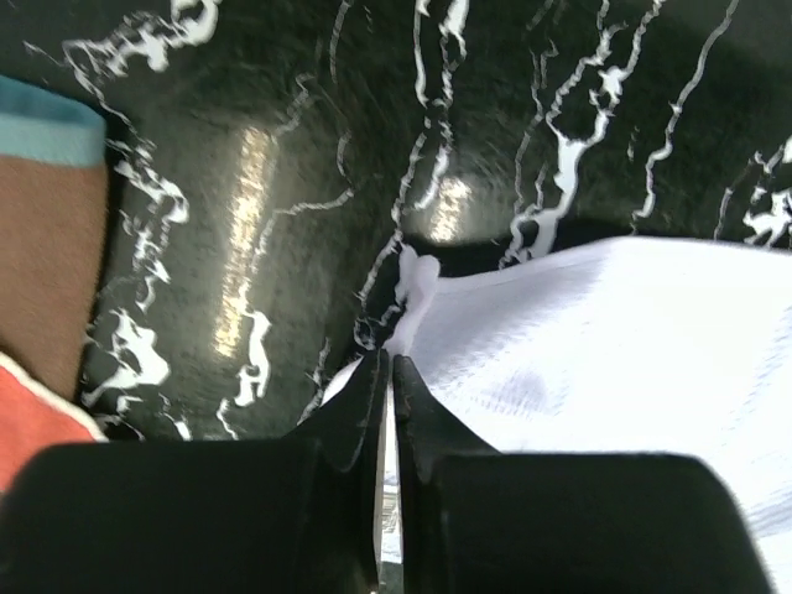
**Question:** Does the ray from the fingers go within 5 centimetres of the cloth at column 53, row 173?
**Answer:** no

**Question:** How far to go forward till I'm level with the cloth at column 53, row 173?
**Answer:** Something like 5.9 centimetres.

